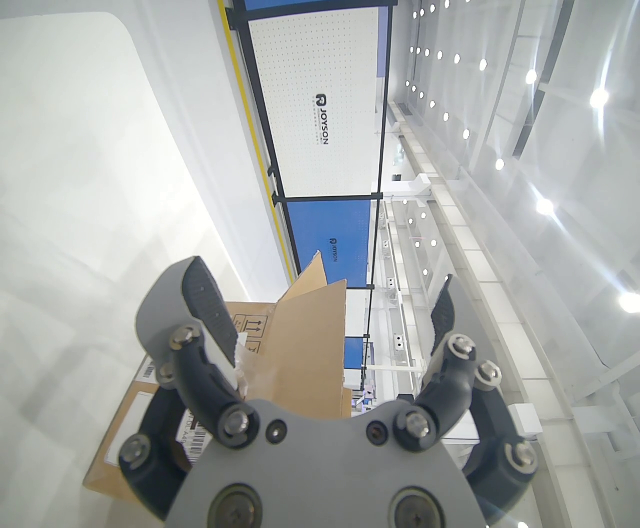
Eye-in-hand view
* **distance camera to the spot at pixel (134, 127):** 28.3 centimetres
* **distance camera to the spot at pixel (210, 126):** 146.6 centimetres
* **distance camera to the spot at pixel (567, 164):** 437.6 centimetres
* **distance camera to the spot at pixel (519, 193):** 563.7 centimetres
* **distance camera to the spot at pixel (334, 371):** 22.6 centimetres
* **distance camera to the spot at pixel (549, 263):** 494.2 centimetres
